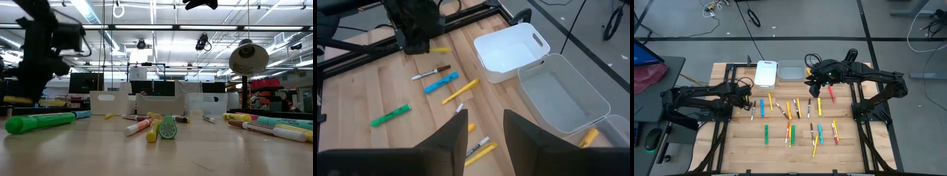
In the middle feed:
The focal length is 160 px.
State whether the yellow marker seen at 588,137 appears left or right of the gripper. right
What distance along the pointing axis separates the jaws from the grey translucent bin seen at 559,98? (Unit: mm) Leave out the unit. 316
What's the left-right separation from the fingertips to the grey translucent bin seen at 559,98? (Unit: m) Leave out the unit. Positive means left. -0.237
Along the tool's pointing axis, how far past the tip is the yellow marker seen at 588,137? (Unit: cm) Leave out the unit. 21.7
